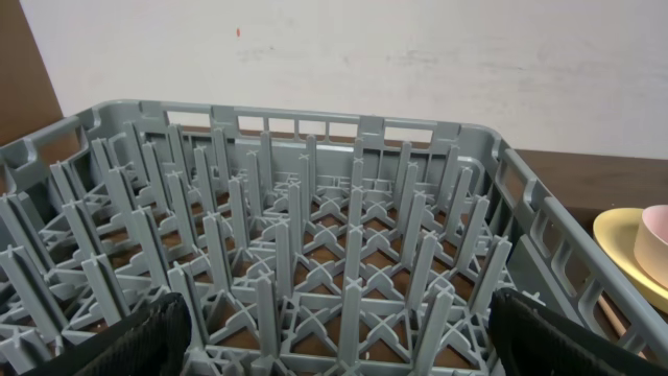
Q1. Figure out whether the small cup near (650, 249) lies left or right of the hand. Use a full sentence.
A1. The side of the gripper that the small cup near (650, 249) is on is the right.

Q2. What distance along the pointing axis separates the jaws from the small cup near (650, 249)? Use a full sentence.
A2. Moving straight along its axis, the tool tip reaches the level of the small cup near (650, 249) after 19.9 cm.

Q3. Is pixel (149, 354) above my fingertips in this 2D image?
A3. No.

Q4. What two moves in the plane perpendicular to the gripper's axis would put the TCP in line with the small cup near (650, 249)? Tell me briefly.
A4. Go 30.8 cm right and 12.5 cm down.

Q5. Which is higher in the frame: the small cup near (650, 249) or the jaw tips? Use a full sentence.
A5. In the frame, the small cup near (650, 249) appears higher than the jaw tips.

